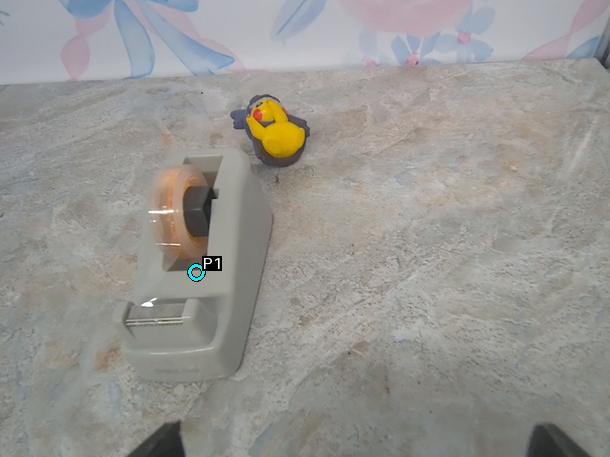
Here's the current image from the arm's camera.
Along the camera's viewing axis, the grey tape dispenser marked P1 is 7.2 inches out.
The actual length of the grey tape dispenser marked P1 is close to 4.8 inches.
